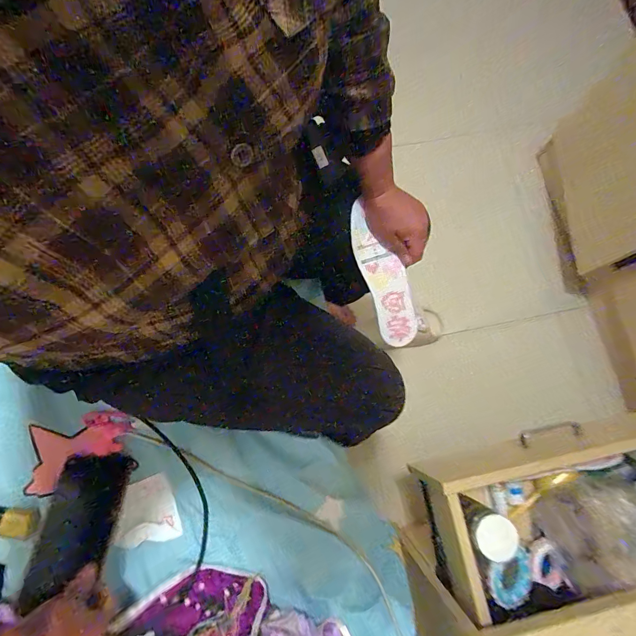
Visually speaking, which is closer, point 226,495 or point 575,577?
point 226,495

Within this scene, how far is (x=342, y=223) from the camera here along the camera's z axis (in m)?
0.48

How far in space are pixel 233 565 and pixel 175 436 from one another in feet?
0.54

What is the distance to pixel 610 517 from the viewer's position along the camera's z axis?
55.2 cm

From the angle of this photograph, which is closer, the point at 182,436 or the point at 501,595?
the point at 182,436

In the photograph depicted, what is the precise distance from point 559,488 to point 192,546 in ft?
1.80

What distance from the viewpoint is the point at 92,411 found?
484 millimetres

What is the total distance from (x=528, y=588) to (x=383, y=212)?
1.957ft

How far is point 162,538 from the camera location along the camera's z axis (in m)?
0.45

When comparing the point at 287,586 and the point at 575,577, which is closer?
the point at 287,586

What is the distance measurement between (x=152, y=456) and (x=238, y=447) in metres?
0.11

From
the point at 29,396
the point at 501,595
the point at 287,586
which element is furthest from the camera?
the point at 501,595

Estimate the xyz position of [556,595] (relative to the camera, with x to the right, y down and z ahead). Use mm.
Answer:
(349, 407, 546)

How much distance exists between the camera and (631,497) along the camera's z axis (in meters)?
0.55

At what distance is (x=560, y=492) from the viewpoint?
1.917ft

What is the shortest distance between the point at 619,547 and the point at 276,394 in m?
0.54

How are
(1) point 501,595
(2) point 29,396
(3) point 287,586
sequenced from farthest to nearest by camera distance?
1. (1) point 501,595
2. (2) point 29,396
3. (3) point 287,586

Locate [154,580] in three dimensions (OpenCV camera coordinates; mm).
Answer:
(-192, 308, 436)

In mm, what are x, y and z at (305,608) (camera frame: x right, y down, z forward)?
(-14, 323, 413)

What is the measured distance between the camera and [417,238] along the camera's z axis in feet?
1.60

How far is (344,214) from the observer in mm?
478

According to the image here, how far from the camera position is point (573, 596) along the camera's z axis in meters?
0.55

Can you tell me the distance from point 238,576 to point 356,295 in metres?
0.36
